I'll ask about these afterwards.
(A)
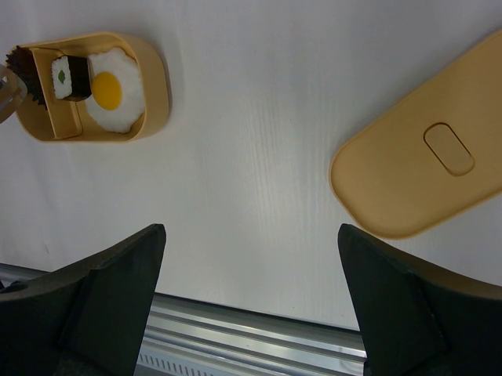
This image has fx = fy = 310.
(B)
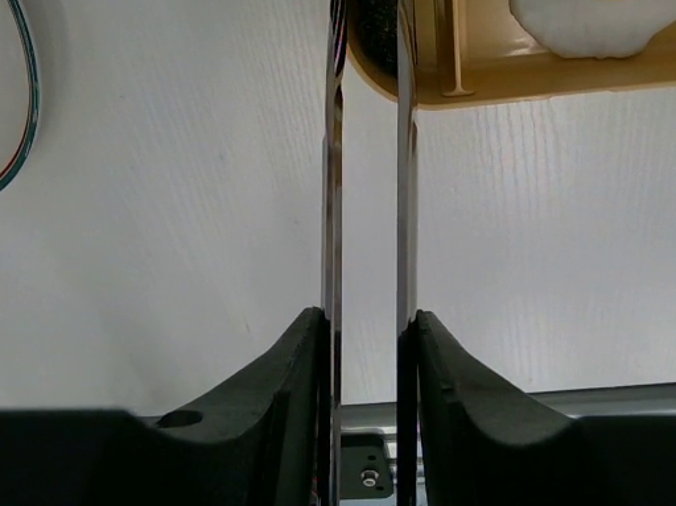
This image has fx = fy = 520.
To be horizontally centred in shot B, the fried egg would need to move left.
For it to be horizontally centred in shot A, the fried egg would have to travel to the right.
